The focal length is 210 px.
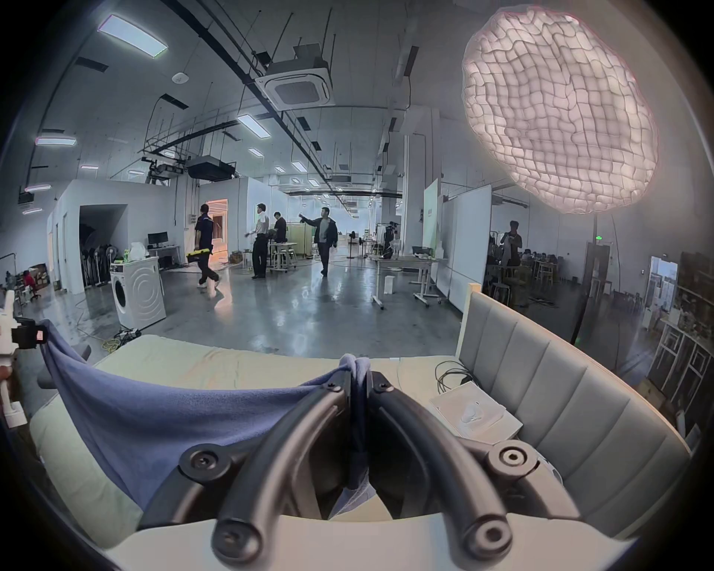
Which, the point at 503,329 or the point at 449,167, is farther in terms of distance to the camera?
the point at 449,167

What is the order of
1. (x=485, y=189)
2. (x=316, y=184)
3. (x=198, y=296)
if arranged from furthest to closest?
(x=316, y=184)
(x=198, y=296)
(x=485, y=189)

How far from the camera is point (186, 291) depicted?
10.907ft

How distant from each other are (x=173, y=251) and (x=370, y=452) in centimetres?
833.7

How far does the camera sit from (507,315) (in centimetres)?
64.1

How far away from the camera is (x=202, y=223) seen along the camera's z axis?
3.146 meters

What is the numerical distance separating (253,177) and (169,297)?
17.881 feet

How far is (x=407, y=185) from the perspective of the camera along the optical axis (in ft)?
17.630

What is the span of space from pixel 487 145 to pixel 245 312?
10.086 feet

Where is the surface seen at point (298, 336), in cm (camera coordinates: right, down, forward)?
(-61.2, 53.2, 214.4)

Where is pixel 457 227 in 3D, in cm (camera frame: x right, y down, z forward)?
(161.0, -93.6, 306.7)

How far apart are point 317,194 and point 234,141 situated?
11.657ft

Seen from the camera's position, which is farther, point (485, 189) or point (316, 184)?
point (316, 184)

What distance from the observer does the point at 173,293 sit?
314.4 centimetres

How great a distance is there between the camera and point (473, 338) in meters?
0.845

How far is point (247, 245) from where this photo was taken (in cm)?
636.0

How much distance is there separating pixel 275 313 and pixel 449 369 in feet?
7.863

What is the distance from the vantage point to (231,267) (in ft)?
18.706

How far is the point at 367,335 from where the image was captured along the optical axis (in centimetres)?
224.3

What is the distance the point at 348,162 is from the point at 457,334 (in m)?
7.225

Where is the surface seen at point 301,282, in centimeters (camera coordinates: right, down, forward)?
(-117.8, -7.5, 440.8)

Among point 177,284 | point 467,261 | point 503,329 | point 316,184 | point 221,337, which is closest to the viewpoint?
point 503,329

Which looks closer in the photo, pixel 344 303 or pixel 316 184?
pixel 344 303
